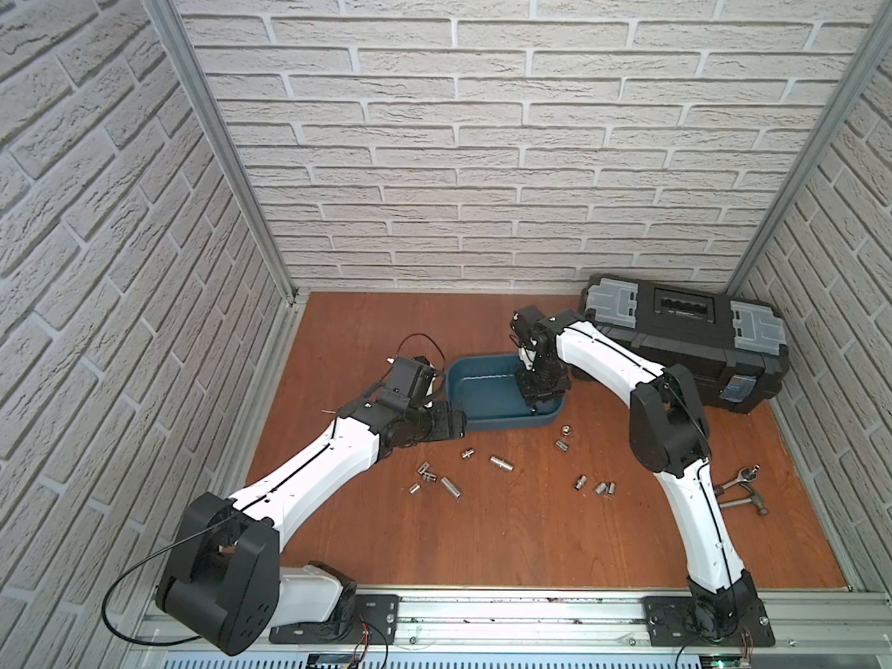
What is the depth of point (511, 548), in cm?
83.4
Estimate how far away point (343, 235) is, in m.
1.13
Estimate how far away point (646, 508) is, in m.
0.88
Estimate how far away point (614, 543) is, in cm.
84.0
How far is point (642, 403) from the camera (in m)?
0.59
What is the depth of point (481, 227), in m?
1.11
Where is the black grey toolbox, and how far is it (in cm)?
(722, 337), 91.2 cm
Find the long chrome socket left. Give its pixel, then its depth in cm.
(448, 484), 89.2 cm
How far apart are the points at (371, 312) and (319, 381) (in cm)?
22.9
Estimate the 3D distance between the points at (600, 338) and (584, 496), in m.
0.35
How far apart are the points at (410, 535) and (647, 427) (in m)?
0.49
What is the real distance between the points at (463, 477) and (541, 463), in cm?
16.0
